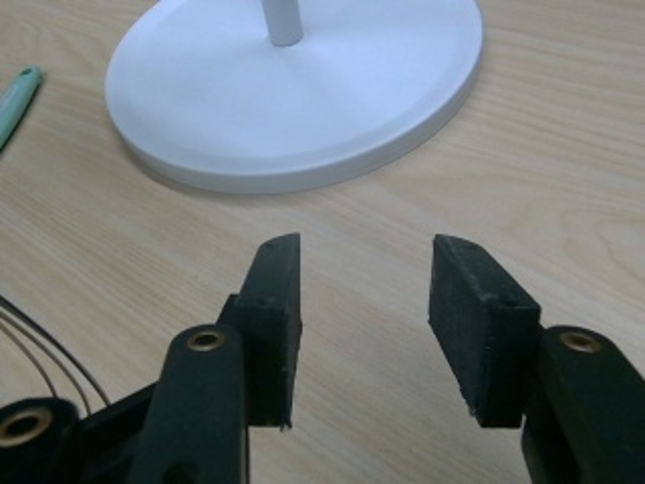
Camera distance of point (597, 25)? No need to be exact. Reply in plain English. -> It's roughly 23 cm from the lens.
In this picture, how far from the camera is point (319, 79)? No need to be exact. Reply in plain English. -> Around 22 cm.
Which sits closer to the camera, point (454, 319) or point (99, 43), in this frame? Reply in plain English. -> The closer one is point (454, 319).
